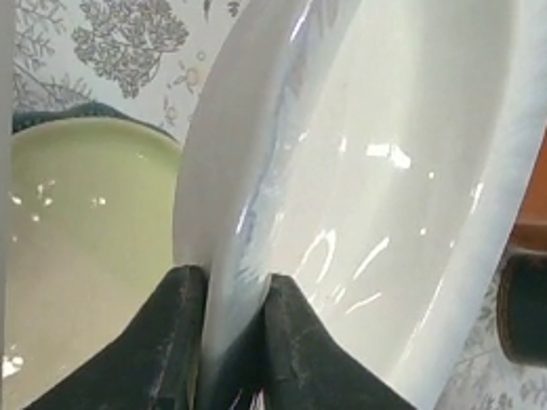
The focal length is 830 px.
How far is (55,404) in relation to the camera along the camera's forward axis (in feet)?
0.280

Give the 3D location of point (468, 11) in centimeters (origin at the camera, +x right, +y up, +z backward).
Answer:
(4.8, 4.8, -20.7)

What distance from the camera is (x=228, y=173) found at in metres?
0.135

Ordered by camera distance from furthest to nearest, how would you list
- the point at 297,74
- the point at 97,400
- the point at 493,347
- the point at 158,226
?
the point at 493,347 > the point at 158,226 > the point at 297,74 > the point at 97,400

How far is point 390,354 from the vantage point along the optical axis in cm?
22.5

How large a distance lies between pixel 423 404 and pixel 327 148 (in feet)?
0.275

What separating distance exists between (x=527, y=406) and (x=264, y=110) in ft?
2.385

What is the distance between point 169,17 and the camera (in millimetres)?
420

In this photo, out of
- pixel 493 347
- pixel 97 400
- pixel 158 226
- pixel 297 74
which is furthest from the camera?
pixel 493 347

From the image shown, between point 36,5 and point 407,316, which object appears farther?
point 36,5

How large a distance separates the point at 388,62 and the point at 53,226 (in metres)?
0.153

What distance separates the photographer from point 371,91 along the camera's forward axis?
0.206 meters

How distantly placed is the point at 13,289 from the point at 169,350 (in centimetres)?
20.4

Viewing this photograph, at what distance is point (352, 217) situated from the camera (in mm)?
212

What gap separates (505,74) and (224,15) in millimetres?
257

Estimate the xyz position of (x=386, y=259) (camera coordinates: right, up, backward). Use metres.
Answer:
(0.030, -0.015, -0.224)

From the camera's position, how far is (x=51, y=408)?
8.5 cm

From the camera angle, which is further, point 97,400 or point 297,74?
point 297,74

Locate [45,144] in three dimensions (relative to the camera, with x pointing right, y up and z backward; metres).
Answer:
(-0.082, 0.022, -0.293)

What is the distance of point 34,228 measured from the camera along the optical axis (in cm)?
29.6

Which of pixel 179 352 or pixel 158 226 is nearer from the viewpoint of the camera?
pixel 179 352

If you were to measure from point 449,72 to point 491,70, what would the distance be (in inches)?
0.47

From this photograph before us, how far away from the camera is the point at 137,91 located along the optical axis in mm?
403
